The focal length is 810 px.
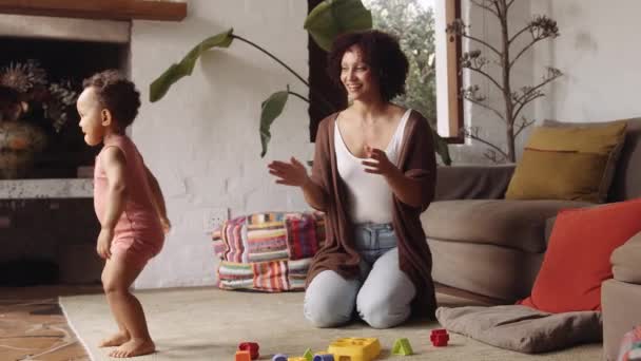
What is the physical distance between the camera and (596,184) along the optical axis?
3.24 meters

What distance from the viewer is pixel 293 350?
7.33 ft

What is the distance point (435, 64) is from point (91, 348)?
114 inches

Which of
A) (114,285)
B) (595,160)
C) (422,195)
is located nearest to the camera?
(114,285)

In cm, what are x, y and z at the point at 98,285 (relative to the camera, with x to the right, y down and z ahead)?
(-107, 50, 388)

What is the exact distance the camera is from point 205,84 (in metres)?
3.80

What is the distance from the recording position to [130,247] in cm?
219

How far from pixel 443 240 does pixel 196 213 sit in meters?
1.17

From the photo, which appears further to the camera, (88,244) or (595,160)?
(88,244)

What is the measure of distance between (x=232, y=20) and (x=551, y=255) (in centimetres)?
205

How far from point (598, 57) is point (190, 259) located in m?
2.28

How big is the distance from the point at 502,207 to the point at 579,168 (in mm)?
436

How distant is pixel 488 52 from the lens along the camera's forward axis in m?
4.47

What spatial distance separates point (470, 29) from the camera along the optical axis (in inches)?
174

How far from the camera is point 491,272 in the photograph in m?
3.12

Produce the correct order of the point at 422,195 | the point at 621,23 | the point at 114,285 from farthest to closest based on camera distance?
the point at 621,23 > the point at 422,195 > the point at 114,285

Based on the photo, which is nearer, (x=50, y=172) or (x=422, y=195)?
(x=422, y=195)

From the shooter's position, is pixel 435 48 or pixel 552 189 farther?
pixel 435 48

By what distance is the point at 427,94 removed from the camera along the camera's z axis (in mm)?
4648

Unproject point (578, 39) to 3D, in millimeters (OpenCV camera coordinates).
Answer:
(1360, -742, 4266)

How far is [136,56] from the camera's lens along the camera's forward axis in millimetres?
3703

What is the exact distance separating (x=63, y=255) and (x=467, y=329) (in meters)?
2.48

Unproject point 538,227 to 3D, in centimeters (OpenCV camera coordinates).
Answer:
(76, 16, 282)
